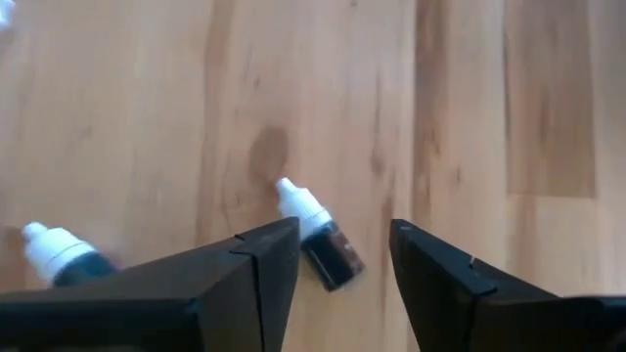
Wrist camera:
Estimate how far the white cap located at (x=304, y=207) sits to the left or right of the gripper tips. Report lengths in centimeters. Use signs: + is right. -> -1.6
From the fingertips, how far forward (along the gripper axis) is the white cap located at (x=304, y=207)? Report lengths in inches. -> 0.7
